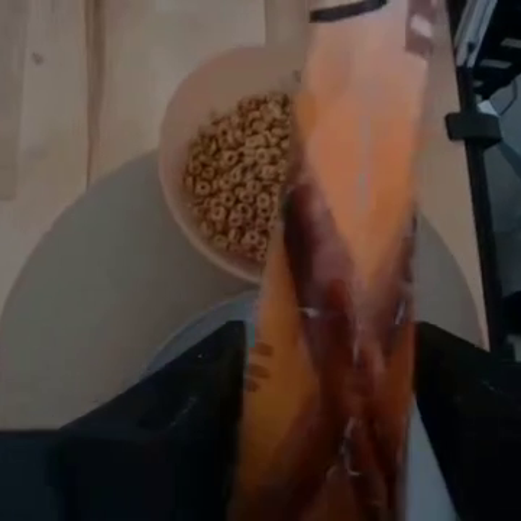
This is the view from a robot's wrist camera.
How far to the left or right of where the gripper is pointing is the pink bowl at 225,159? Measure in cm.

left 6.1 cm

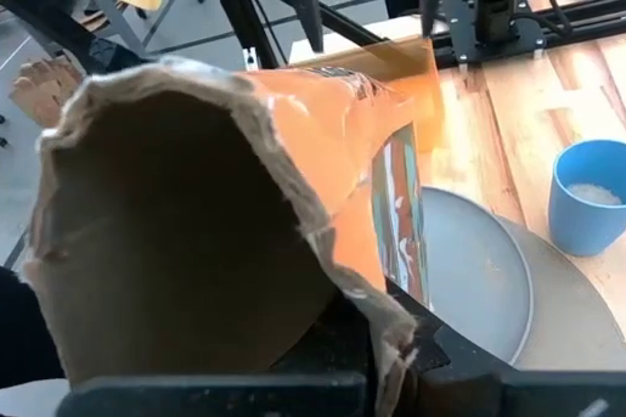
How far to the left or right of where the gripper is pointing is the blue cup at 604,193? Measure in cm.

right 25.9 cm

